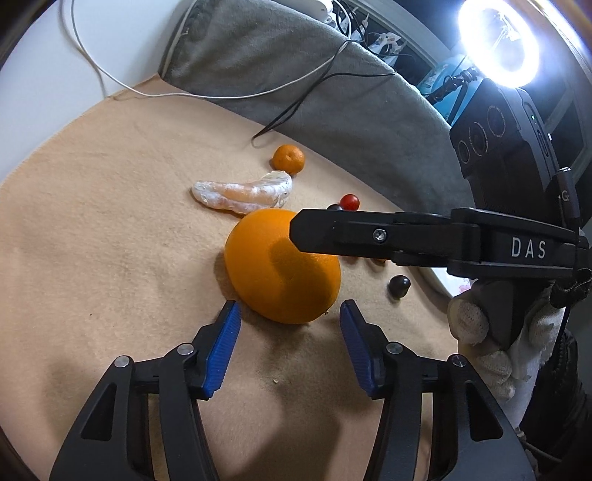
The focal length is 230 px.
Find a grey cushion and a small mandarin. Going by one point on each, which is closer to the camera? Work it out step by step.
Grey cushion: pixel (351, 129), depth ≈ 30.7 cm
Small mandarin: pixel (289, 158), depth ≈ 24.0 cm
Depths: 24.0 < 30.7
Closer to the camera: small mandarin
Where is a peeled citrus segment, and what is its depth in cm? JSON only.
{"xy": [244, 195], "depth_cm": 17.0}
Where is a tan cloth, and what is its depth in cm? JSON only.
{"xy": [110, 241], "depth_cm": 10.7}
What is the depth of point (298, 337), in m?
0.140
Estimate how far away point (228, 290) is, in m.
0.135
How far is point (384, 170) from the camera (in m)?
0.351
